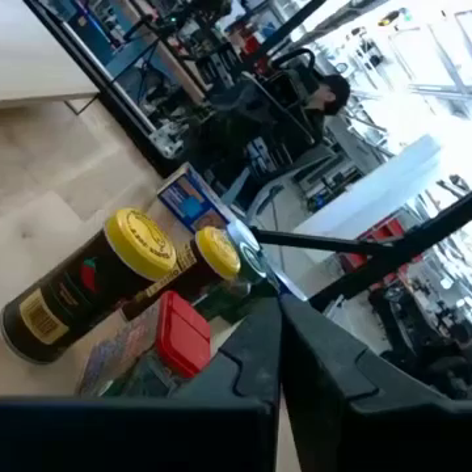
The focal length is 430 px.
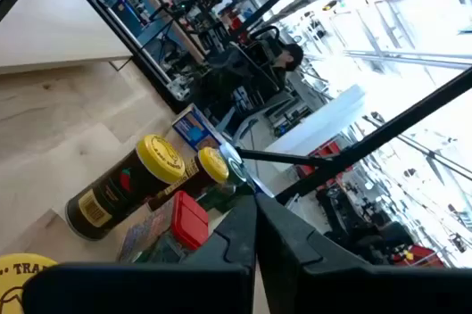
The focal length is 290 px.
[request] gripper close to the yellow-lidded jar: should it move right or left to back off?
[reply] right
